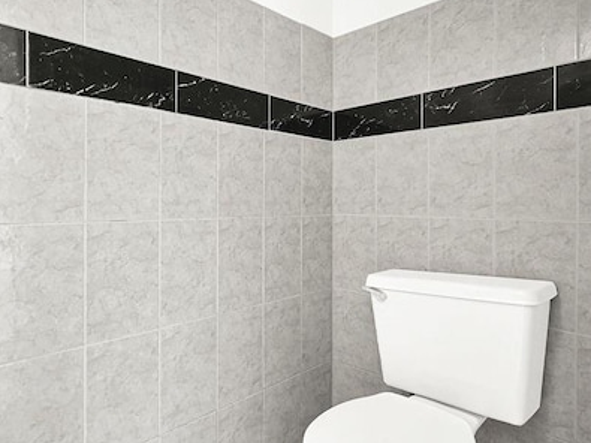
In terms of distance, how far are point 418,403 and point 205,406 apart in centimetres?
70

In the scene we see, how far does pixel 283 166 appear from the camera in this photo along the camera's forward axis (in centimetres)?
182

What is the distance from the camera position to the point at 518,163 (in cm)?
157

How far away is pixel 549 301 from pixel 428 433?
1.93 feet

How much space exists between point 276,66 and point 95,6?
73 cm

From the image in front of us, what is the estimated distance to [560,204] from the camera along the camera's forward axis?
1.49 metres

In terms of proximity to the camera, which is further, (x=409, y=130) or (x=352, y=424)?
(x=409, y=130)

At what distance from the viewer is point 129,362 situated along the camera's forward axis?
52.1 inches

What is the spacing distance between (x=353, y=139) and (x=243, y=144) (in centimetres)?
55

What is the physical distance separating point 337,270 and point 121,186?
107 cm

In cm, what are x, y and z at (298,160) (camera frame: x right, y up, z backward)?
(1, 25, -189)

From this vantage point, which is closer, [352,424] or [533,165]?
[352,424]

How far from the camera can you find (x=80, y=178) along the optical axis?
121 centimetres

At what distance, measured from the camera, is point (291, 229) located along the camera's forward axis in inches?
73.3

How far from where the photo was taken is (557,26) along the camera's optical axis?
1504 millimetres

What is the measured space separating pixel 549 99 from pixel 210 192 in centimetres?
112

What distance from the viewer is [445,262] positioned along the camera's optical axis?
172cm

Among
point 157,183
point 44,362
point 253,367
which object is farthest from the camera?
point 253,367

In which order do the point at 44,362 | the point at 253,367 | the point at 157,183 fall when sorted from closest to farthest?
the point at 44,362, the point at 157,183, the point at 253,367

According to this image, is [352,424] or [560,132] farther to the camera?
[560,132]

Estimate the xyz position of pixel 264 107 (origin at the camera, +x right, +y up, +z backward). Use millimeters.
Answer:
(-124, 434, -1751)

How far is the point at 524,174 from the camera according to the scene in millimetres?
1556

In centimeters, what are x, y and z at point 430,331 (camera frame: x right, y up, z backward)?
(43, -35, -151)
